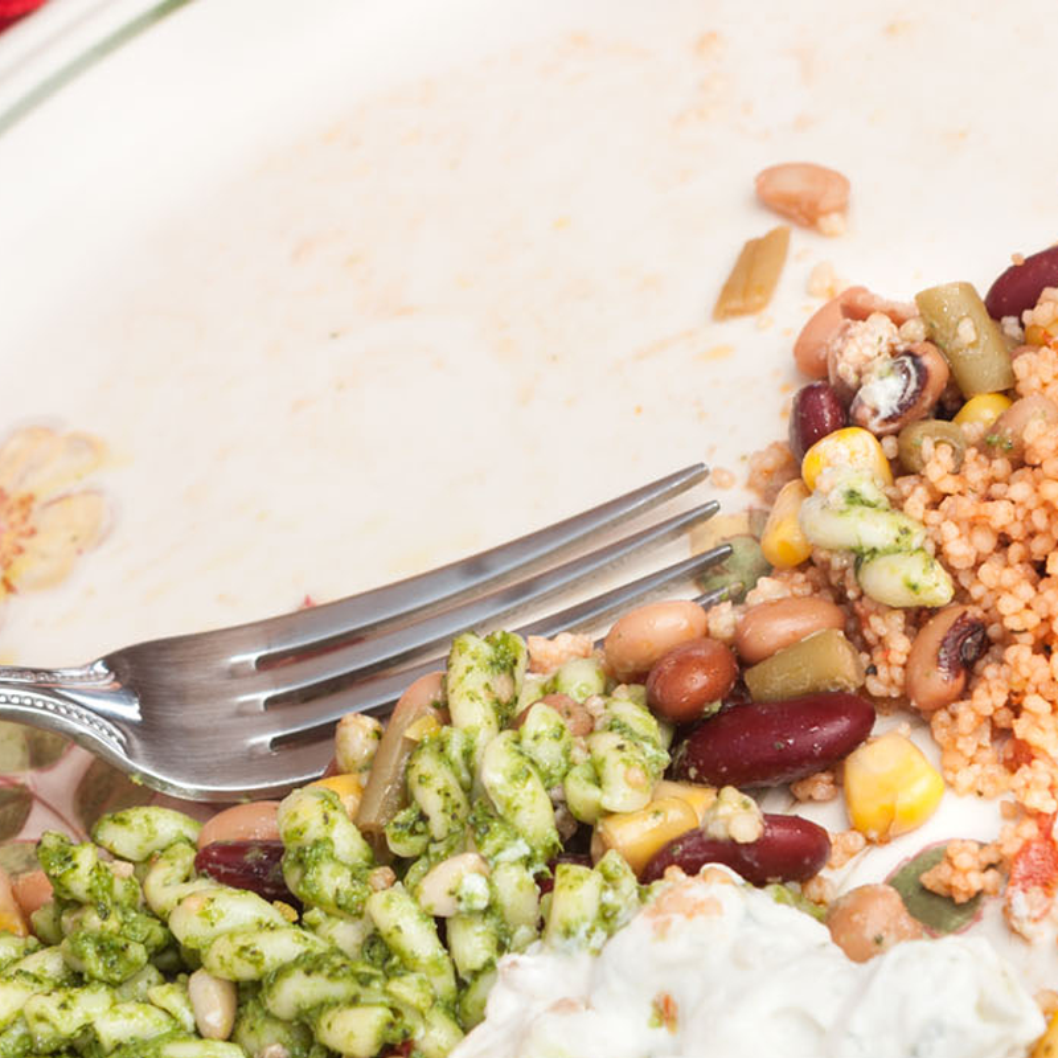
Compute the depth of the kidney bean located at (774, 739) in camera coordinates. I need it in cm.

22.2 centimeters

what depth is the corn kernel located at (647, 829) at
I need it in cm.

21.6 centimeters

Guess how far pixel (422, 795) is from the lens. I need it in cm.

21.9 centimeters

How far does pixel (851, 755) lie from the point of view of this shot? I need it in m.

0.226 meters

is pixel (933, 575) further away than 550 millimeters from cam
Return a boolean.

False

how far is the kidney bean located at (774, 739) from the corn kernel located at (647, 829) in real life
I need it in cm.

1.6 centimeters

